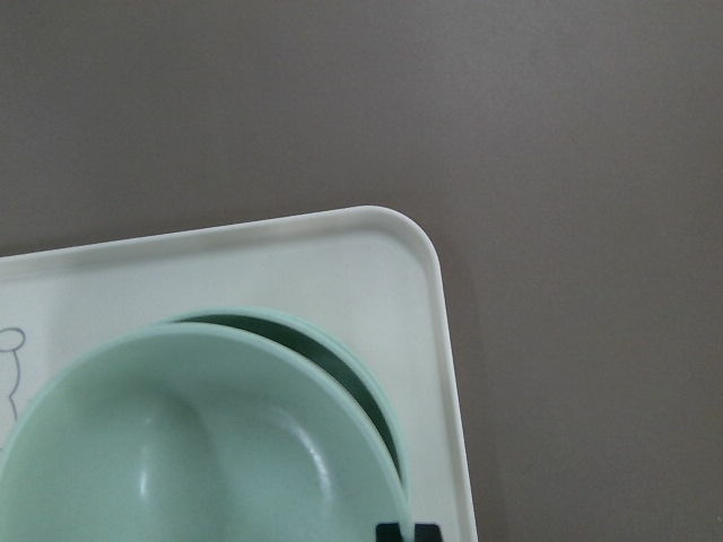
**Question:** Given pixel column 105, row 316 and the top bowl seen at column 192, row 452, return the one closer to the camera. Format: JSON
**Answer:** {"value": "top bowl seen at column 192, row 452"}

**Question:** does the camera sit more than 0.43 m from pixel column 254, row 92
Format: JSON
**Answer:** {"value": false}

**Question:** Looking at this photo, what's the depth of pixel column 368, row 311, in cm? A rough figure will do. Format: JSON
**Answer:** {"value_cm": 26}

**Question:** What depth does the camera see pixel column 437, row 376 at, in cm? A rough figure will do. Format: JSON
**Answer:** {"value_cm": 25}

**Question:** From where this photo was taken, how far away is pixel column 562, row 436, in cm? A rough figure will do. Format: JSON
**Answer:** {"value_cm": 25}

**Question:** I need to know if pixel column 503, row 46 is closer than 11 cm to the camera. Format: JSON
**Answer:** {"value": false}

